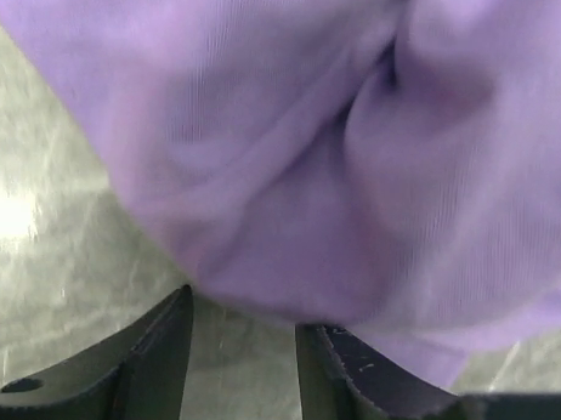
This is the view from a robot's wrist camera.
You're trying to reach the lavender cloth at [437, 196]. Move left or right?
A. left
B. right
B. right
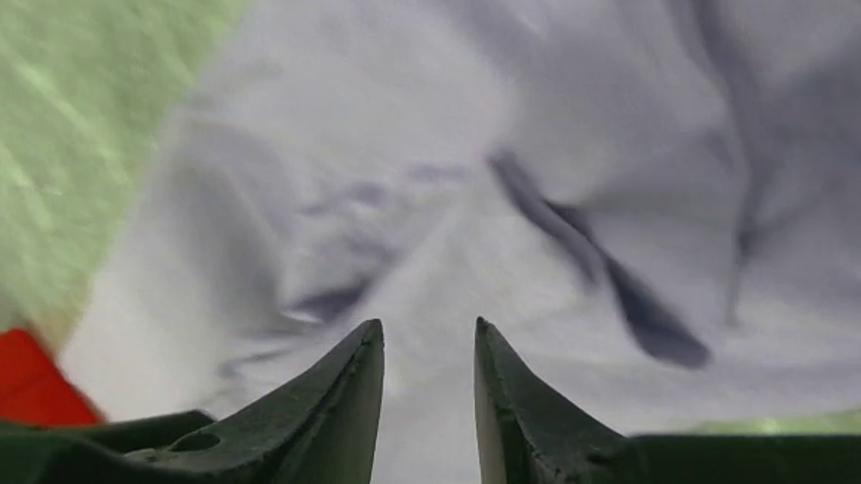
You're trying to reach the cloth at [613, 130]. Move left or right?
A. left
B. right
B. right
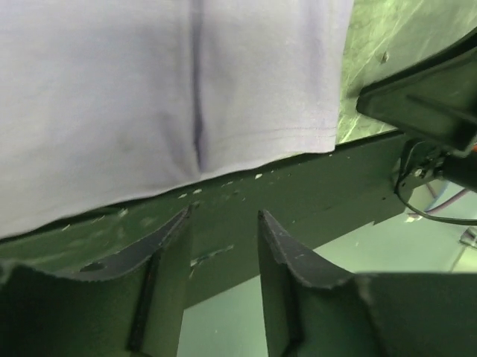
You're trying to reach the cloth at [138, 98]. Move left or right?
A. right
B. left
B. left
